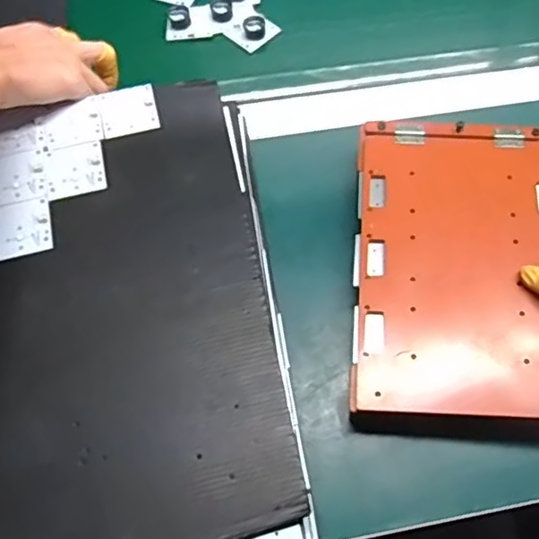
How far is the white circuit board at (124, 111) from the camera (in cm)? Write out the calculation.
Edges: (100, 116), (156, 104)
Actual size ~ 4.8 cm
Apparent size = sqrt((156 - 100)**2 + (116 - 104)**2) = 57 px
Focal length ~ 590 px
Distance = focal length * actual size / apparent size = 590 * 4.8 / 57 = 49.7 cm
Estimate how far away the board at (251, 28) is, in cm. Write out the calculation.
Edges: (232, 3), (274, 38)
Actual size ~ 5.6 cm
Apparent size = sqrt((274 - 232)**2 + (38 - 3)**2) = 55 px
Distance = focal length * actual size / apparent size = 590 * 5.6 / 55 = 60.1 cm
